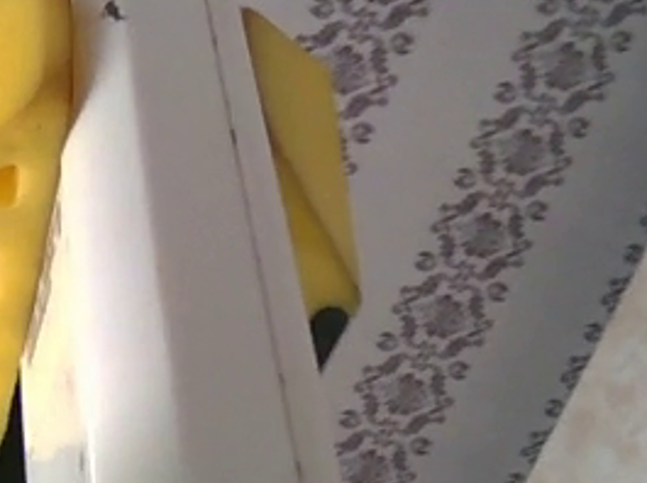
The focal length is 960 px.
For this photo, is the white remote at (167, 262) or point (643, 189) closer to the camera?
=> the white remote at (167, 262)
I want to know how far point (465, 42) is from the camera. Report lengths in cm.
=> 63.2 cm
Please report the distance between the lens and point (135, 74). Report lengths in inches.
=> 3.3 in
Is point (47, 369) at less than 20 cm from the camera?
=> yes
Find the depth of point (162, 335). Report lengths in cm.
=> 7.1 cm
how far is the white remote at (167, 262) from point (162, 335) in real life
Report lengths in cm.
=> 0.6 cm
